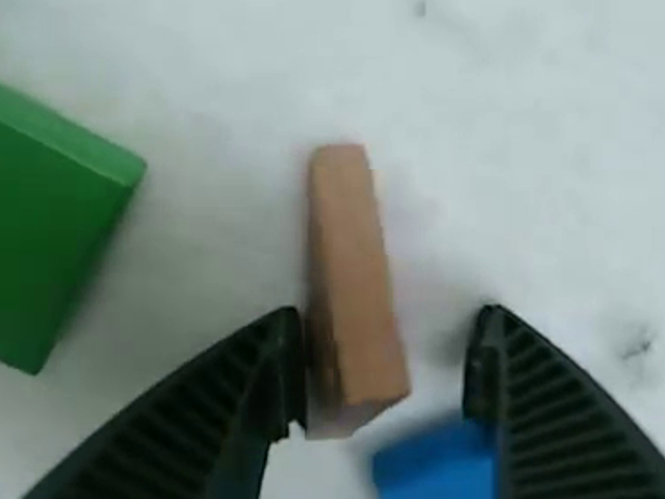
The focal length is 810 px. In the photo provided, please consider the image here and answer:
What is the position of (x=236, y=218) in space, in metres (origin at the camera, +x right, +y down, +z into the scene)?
(-0.014, -0.005, 0.118)

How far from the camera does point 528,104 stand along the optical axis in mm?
109

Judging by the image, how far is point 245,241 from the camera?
0.119m

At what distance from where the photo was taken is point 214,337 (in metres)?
0.126

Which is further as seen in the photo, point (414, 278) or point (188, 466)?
point (414, 278)

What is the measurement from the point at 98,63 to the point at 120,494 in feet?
0.180

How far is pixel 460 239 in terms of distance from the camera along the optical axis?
0.387 ft

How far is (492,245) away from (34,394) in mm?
76

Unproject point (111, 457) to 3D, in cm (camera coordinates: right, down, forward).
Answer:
(-2.6, 2.4, 9.7)

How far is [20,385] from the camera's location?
0.130 metres

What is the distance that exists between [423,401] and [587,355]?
1.04 inches

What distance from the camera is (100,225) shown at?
10.8 centimetres

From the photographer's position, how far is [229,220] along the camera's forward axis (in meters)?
0.118

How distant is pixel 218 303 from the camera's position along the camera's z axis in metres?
0.124

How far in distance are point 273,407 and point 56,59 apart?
2.22 inches

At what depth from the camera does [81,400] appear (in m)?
0.131

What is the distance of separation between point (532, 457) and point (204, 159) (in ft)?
0.190

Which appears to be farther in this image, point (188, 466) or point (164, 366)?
point (164, 366)

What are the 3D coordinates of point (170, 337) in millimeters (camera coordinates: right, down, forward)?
(-25, 14, 126)

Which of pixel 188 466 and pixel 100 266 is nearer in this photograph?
pixel 188 466
